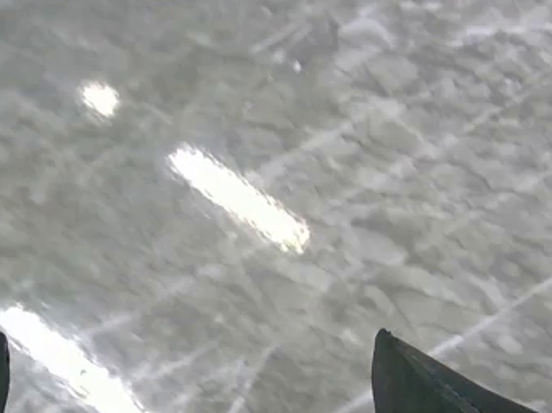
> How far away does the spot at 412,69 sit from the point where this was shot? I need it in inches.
approx. 11.7 inches
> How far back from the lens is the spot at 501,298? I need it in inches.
approx. 10.6 inches
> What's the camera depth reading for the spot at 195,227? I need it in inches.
approx. 11.2 inches
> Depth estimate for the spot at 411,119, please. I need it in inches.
approx. 11.5 inches
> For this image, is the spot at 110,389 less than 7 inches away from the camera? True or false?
false
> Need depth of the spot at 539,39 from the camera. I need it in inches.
approx. 11.7 inches
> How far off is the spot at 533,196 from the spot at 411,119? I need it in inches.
approx. 2.4 inches
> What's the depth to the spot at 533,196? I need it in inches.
approx. 11.0 inches
